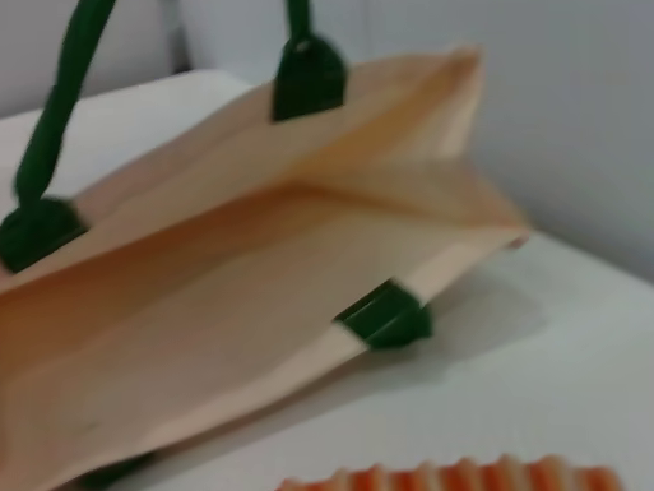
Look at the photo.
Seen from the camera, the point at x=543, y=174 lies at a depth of 54.6 cm.
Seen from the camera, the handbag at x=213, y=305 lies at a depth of 46.0 cm.
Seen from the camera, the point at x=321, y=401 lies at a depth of 39.2 cm.
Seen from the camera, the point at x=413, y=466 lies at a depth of 34.9 cm.
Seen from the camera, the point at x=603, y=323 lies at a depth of 42.8 cm.
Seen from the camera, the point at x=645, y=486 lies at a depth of 32.6 cm.
